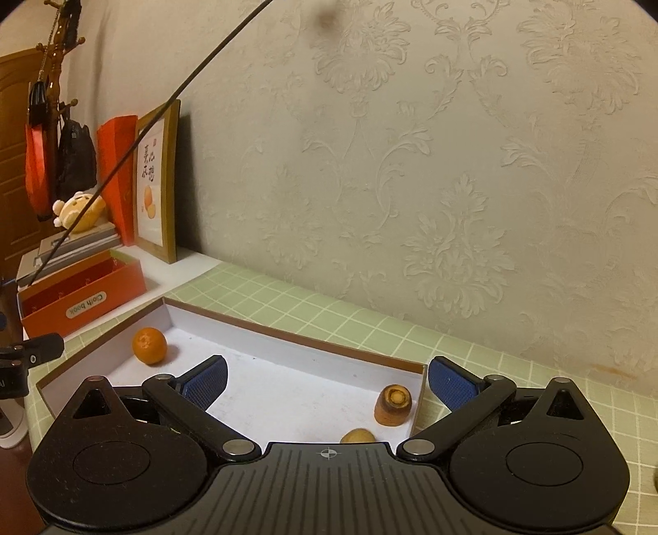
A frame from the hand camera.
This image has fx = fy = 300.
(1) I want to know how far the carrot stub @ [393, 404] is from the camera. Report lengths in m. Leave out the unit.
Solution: 0.231
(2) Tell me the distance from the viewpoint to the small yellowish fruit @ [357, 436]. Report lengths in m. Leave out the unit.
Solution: 0.209
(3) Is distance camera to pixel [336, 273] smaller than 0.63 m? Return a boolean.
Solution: True
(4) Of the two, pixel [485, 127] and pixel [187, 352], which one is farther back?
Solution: pixel [187, 352]
